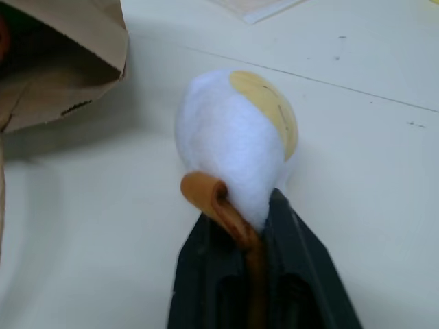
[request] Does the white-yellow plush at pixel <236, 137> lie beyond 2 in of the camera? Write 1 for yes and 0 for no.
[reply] 1
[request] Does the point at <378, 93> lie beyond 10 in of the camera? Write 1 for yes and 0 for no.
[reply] 0
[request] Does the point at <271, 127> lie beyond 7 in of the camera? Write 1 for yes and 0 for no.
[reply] 0
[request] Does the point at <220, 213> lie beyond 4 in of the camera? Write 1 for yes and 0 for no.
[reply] 0
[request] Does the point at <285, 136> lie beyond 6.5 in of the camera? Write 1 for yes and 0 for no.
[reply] 0
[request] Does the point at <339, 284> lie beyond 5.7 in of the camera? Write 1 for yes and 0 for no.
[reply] 0
